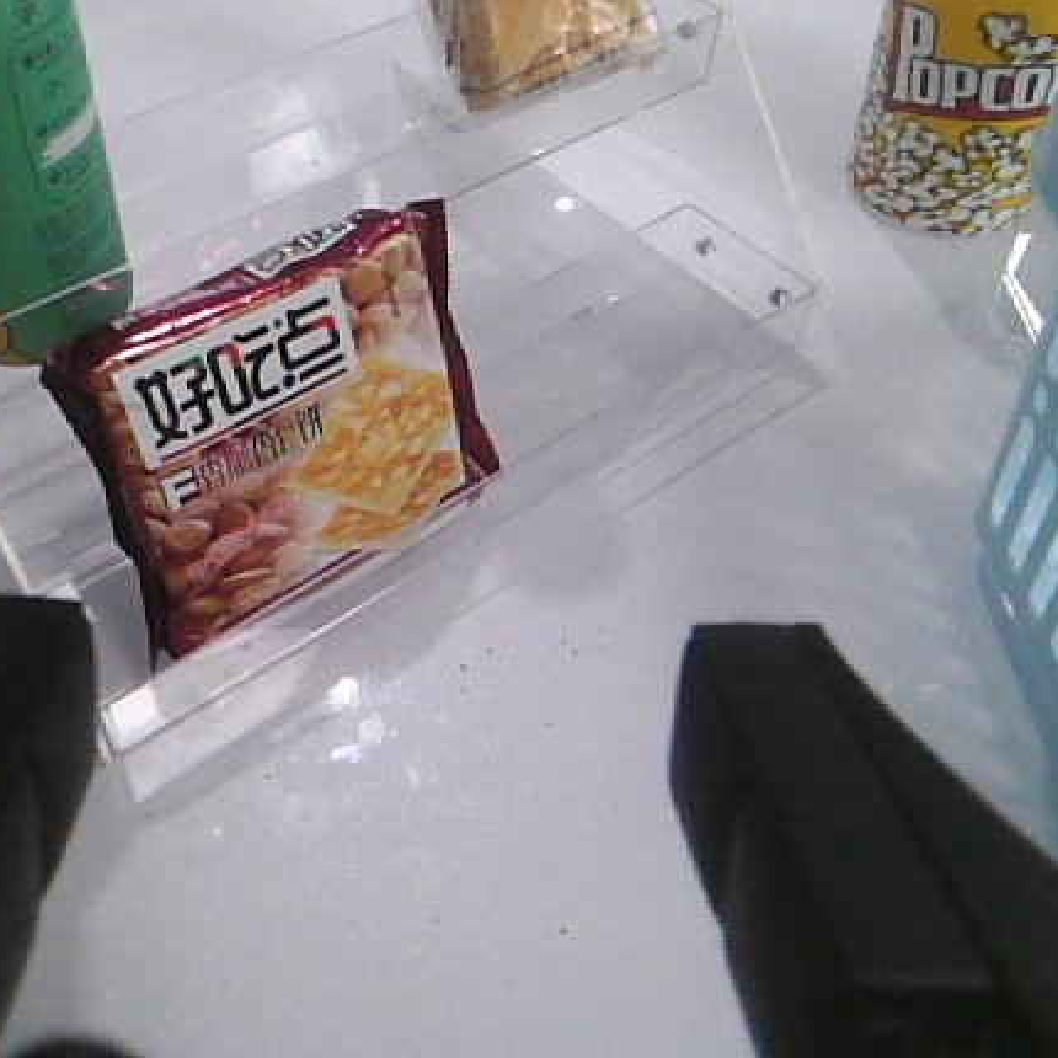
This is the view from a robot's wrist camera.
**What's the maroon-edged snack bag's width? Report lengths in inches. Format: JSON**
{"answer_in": 5.3}

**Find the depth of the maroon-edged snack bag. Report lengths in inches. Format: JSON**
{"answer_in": 15.5}

